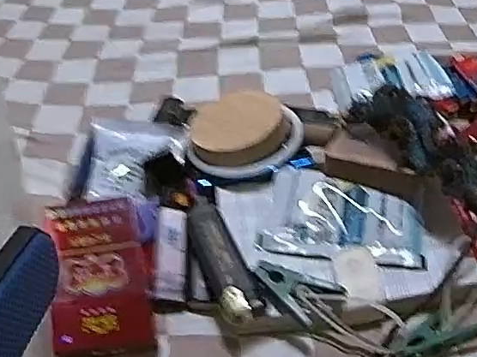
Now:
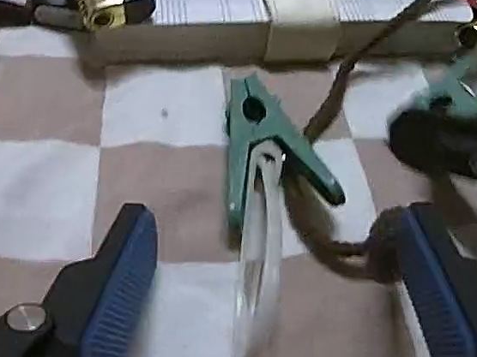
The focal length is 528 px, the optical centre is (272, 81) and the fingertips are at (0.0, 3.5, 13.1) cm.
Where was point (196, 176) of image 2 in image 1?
out of view
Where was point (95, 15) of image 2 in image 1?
[233, 317]
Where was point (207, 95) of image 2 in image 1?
[304, 354]
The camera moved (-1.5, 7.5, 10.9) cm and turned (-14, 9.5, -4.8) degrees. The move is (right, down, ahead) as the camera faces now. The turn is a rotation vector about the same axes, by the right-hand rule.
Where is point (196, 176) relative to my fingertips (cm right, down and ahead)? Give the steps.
Same point in image 1: out of view, so can't triangulate
Depth by eye ≈ 14.6 cm
Right of the camera = (x - centre x) * depth / focal length = (196 - 272) * 14.6 / 528 = -2.1 cm
Down from the camera = (y - centre y) * depth / focal length = (176 - 81) * 14.6 / 528 = 2.6 cm
From the fingertips = (right, down, depth) - fingertips = (-2.1, 2.6, 14.6) - (0.0, 3.5, 13.1) = (-2.1, -0.9, 1.5) cm
Would the fingertips close on that exact spot? no
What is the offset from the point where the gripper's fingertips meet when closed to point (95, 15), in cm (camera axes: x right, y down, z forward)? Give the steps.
Same point in image 1: (233, 317)
Lens distortion: too large to triangulate
Depth by eye ≈ 15.7 cm
Right of the camera ≈ -5.5 cm
Down from the camera ≈ -2.0 cm
From the fingertips = (right, down, depth) - fingertips = (-5.5, -2.0, 15.7) - (0.0, 3.5, 13.1) = (-5.5, -5.5, 2.6) cm
Would the fingertips close on that exact spot? no
